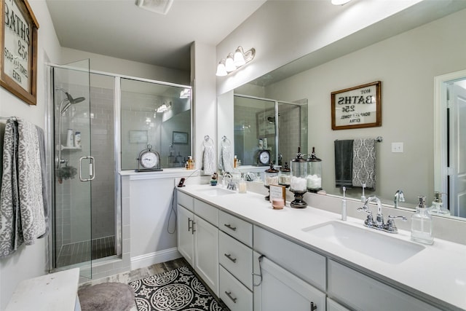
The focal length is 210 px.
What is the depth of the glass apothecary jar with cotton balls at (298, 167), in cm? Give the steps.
Edge pixels: (298, 147), (298, 192)
Physical size ≈ 34.6 cm
Size in the image = 192 − 147 = 45 px
Distance = focal length × physical size ÷ size in the image = 210 × 34.6 ÷ 45 = 161.5 cm
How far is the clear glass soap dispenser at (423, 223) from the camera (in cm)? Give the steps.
Edge pixels: (422, 196), (422, 243)
Physical size ≈ 21.3 cm
Size in the image = 243 − 196 = 47 px
Distance = focal length × physical size ÷ size in the image = 210 × 21.3 ÷ 47 = 95.2 cm
